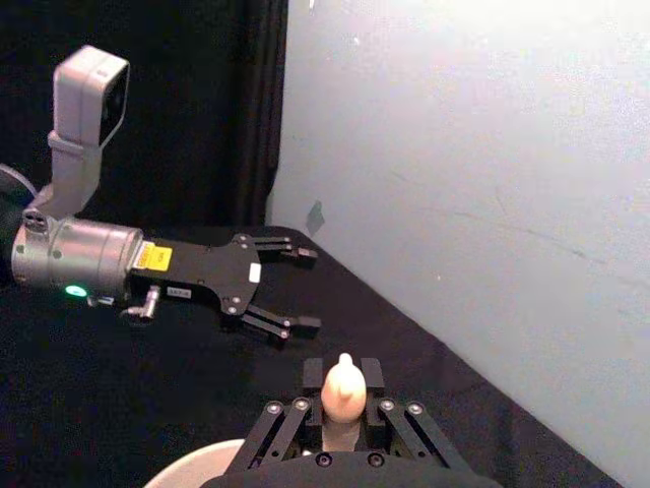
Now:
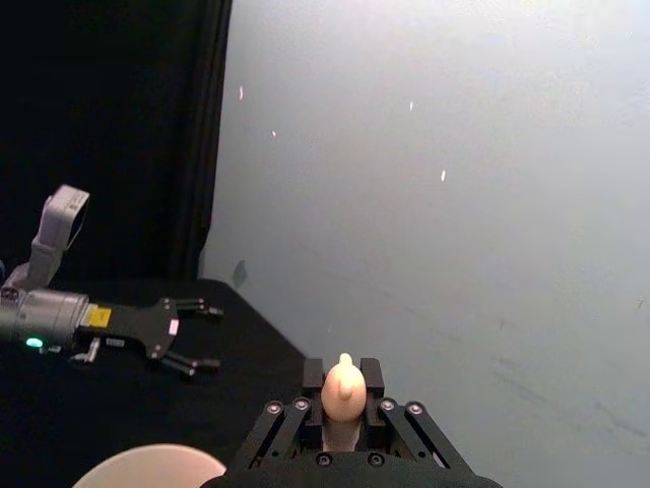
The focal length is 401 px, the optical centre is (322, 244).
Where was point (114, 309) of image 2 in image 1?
[175, 248]
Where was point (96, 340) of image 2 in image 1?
[155, 288]
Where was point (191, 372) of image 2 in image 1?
[283, 334]
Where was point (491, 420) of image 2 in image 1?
out of view
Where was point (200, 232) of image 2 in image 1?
[267, 174]
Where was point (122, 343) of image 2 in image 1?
[188, 293]
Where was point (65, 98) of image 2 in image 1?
[111, 18]
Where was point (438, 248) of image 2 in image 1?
[634, 156]
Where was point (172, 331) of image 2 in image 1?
[253, 279]
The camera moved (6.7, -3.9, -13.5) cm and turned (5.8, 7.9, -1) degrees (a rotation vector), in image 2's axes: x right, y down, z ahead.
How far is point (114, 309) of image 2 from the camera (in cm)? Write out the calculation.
Same point in image 1: (175, 248)
Lens distortion: small
Corrected for the turn = (175, 248) rotated by (-5.8, -7.9, 1) degrees = (107, 287)
Disparity in y = 287 − 309 = -22 px
Pixels from centre = 287 − 244 = 43 px
Depth = (focal length × move down − pixels from centre × move ahead) / disparity = (401 × (-3.9) − 43 × (-13.5)) / (-22) = (-1563.9 − (-580.5)) / (-22) = -983.4 / (-22) = 44.7 cm
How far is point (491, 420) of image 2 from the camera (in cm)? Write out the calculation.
Same point in image 1: out of view, so can't triangulate
Depth by eye ≈ 44.4 cm
